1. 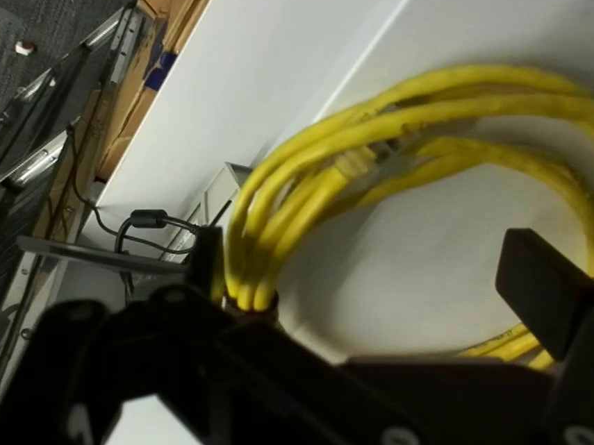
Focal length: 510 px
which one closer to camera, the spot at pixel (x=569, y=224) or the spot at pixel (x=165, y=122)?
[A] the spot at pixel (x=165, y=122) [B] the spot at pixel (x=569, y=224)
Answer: B
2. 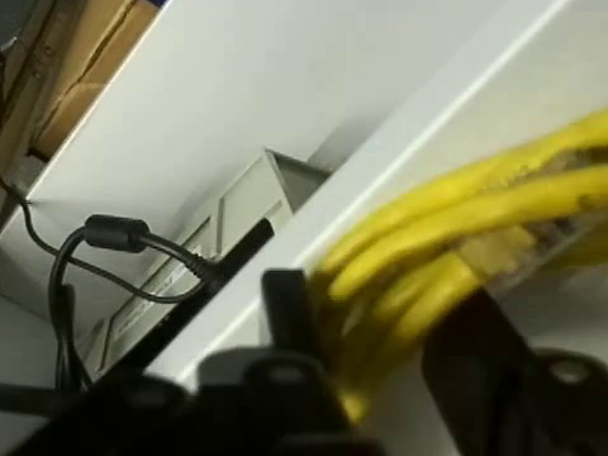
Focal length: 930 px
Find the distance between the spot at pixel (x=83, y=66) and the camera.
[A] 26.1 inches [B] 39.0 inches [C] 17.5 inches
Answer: A
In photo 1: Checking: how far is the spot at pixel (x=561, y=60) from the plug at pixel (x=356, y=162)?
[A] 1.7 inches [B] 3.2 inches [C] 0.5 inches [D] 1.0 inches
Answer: B
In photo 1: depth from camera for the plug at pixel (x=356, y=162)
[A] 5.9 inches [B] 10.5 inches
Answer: A
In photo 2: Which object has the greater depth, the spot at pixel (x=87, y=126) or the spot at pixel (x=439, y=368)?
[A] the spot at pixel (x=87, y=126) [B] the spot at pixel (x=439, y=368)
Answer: A
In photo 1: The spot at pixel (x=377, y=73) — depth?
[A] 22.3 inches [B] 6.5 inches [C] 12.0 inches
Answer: B
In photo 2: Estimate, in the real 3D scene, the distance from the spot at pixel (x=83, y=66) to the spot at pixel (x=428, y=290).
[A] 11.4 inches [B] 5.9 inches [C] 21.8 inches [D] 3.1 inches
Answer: C
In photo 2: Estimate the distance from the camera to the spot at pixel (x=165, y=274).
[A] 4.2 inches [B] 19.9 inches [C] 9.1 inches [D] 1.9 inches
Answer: B
